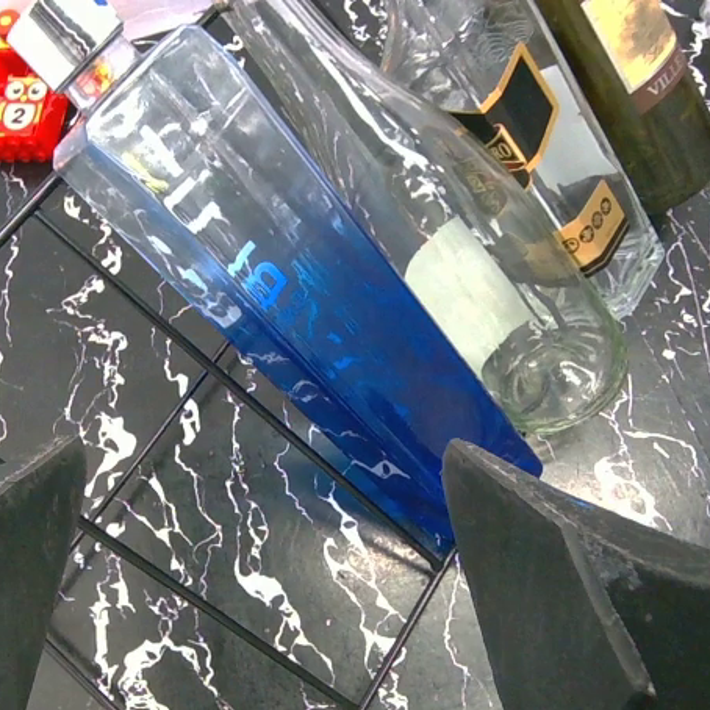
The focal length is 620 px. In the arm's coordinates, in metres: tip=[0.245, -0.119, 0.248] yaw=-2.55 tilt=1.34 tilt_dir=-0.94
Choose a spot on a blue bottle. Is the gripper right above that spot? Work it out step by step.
Blue bottle: pixel (180, 155)
Spot straight below the gripper: (323, 587)
Error right in the image ≈ -0.030 m
Error up in the image ≈ 0.108 m
Image right, in the arm's axes = (cos(yaw), sin(yaw)) = (cos(-2.55), sin(-2.55)) = (-0.830, -0.558)
Image up, in the arm's axes = (-sin(yaw), cos(yaw)) = (0.558, -0.830)
Move = error right · image right + error up · image up = -0.030 · (-0.830, -0.558) + 0.108 · (0.558, -0.830) = (0.085, -0.073) m
Goal = tip + move = (0.245, -0.119) + (0.085, -0.073) = (0.330, -0.192) m
Distance to move = √(0.085² + (-0.073)²) = 0.112 m
Lined up (within 0.02 m)? 0.112 ≥ 0.02, so no
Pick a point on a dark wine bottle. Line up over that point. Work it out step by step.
Dark wine bottle: pixel (621, 50)
Spot straight below the gripper: (323, 587)
Error right in the image ≈ 0.179 m
Error up in the image ≈ 0.259 m
Image right, in the arm's axes = (cos(yaw), sin(yaw)) = (cos(-2.55), sin(-2.55)) = (-0.830, -0.558)
Image up, in the arm's axes = (-sin(yaw), cos(yaw)) = (0.558, -0.830)
Move = error right · image right + error up · image up = 0.179 · (-0.830, -0.558) + 0.259 · (0.558, -0.830) = (-0.004, -0.315) m
Goal = tip + move = (0.245, -0.119) + (-0.004, -0.315) = (0.241, -0.434) m
Distance to move = √((-0.004)² + (-0.315)²) = 0.315 m
Lined up before moving (within 0.02 m)? 0.315 ≥ 0.02, so no
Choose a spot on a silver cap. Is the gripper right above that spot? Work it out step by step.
Silver cap: pixel (58, 35)
Spot straight below the gripper: (323, 587)
Error right in the image ≈ -0.064 m
Error up in the image ≈ 0.133 m
Image right, in the arm's axes = (cos(yaw), sin(yaw)) = (cos(-2.55), sin(-2.55)) = (-0.830, -0.558)
Image up, in the arm's axes = (-sin(yaw), cos(yaw)) = (0.558, -0.830)
Move = error right · image right + error up · image up = -0.064 · (-0.830, -0.558) + 0.133 · (0.558, -0.830) = (0.127, -0.075) m
Goal = tip + move = (0.245, -0.119) + (0.127, -0.075) = (0.372, -0.194) m
Distance to move = √(0.127² + (-0.075)²) = 0.147 m
Lined up (within 0.02 m)? 0.147 ≥ 0.02, so no
